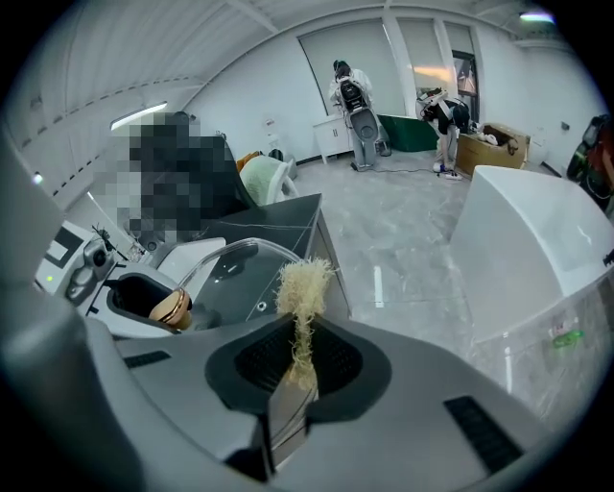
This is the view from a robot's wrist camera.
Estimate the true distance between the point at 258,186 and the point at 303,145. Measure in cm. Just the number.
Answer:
251.0
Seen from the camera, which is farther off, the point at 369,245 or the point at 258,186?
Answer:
point at 369,245
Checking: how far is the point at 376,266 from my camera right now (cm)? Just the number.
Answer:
91.8
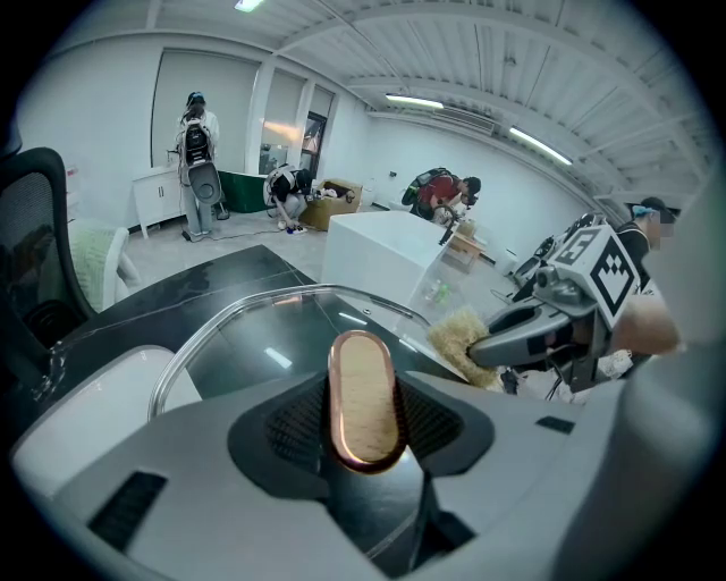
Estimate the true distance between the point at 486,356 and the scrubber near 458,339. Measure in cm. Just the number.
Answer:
3.1
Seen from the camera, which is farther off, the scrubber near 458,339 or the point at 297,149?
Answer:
point at 297,149
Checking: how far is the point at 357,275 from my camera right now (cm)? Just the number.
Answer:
113.7
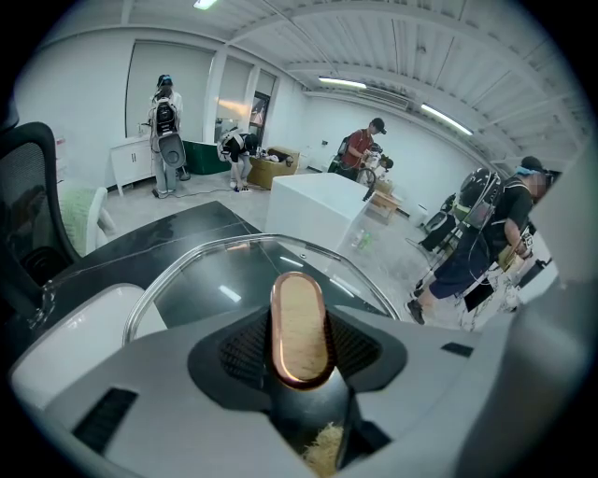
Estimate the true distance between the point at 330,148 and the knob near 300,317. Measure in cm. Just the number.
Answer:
474.4
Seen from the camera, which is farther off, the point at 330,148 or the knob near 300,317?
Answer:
point at 330,148
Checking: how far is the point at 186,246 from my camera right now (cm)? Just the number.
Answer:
17.8
